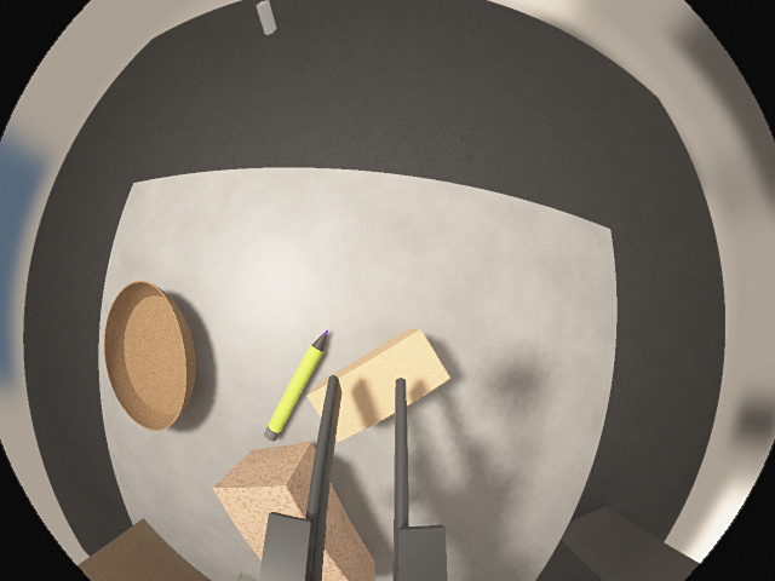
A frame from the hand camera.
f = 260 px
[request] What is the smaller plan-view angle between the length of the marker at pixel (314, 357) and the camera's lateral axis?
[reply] 61°
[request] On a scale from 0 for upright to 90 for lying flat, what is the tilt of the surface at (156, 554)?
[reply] 0°
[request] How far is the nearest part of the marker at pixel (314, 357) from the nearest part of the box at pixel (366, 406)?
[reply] 1.0 cm
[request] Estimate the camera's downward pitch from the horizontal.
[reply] 81°
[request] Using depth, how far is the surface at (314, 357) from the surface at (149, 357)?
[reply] 18.3 cm
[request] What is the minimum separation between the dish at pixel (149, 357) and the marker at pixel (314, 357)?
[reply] 7.1 cm
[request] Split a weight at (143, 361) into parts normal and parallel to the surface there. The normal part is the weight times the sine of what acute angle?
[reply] 90°
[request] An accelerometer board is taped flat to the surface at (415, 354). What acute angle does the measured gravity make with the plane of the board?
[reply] 90°
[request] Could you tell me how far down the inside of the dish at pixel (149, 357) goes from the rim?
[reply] 2.4 cm
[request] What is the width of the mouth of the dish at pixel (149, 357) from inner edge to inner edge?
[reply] 13.6 cm
